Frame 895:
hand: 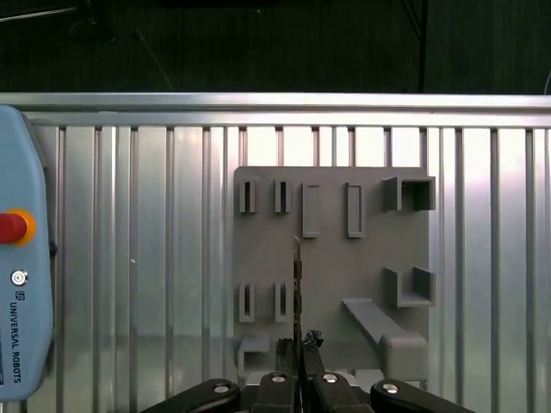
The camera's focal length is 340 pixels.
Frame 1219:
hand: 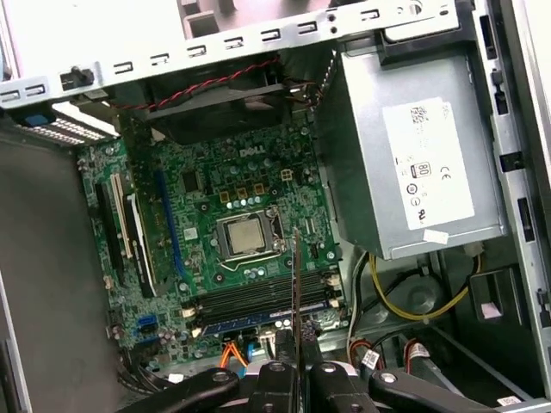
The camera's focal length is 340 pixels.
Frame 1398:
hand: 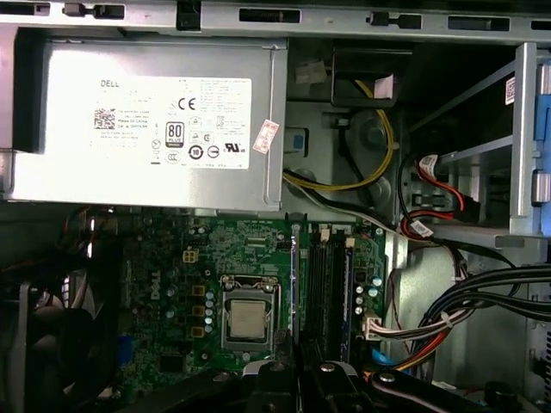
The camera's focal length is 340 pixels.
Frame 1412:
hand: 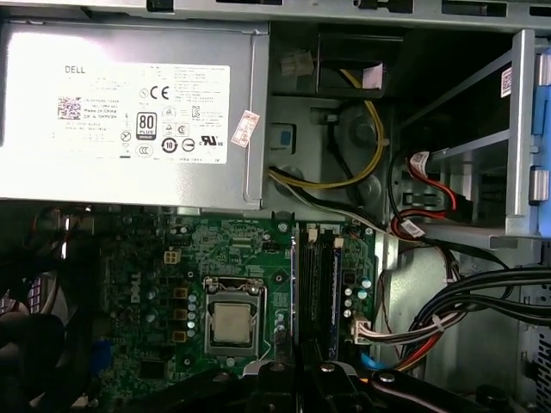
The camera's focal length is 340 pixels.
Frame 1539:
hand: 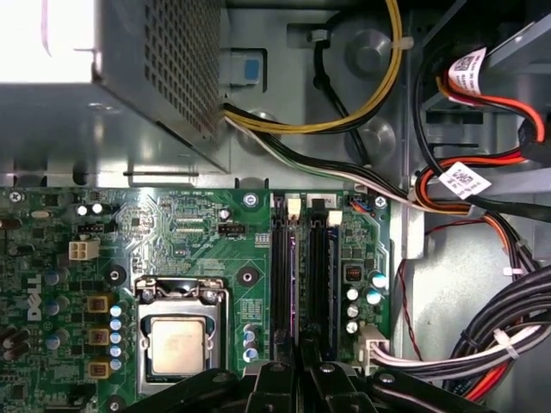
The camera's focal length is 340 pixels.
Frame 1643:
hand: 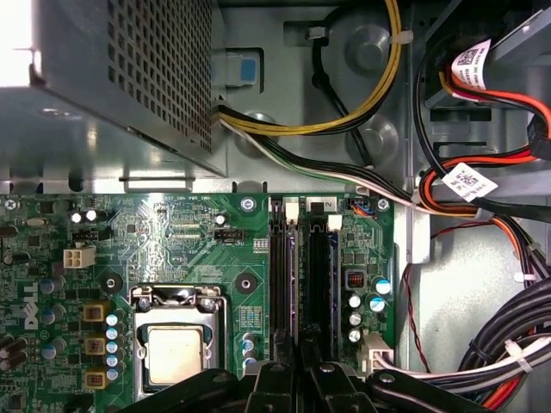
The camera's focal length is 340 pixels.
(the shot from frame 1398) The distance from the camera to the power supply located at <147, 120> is 16.0 centimeters.
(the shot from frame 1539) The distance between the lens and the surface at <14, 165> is 16.7 centimeters.
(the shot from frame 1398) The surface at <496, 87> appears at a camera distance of 17.7 centimeters.
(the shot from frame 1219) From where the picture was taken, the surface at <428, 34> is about 20.1 centimeters away.
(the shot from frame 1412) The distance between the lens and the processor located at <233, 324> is 28.4 centimeters.
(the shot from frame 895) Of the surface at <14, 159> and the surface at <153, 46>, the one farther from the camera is the surface at <153, 46>.
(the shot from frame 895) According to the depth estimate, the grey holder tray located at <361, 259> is 36.4 centimeters from the camera.
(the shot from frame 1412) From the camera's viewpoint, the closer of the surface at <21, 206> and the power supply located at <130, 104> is the power supply located at <130, 104>.
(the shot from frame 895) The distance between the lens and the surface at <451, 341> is 36.9 centimeters.
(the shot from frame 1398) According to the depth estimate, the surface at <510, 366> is 31.4 centimeters from the camera.
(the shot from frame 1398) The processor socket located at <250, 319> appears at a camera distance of 29.6 centimeters.
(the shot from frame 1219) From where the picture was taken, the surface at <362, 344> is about 32.9 centimeters away.
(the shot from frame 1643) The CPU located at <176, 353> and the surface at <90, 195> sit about 9.9 centimeters from each other.
